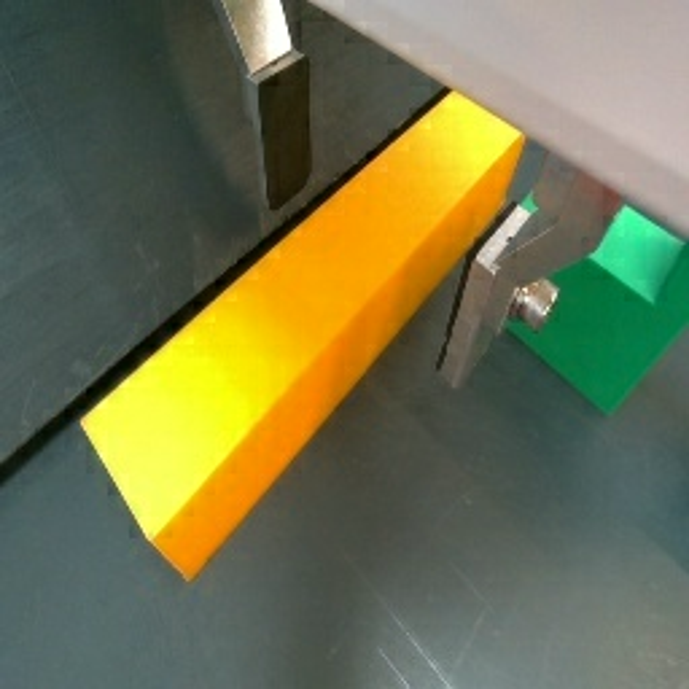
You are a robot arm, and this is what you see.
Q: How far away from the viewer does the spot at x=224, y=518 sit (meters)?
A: around 0.135 meters
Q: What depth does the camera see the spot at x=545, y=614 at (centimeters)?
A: around 13.5 centimeters
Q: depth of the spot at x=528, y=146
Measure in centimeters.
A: around 24.7 centimeters
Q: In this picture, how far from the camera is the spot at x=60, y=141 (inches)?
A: around 5.9 inches
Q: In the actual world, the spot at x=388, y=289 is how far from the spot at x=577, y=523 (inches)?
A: around 3.6 inches
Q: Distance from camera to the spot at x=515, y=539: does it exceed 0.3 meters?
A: no
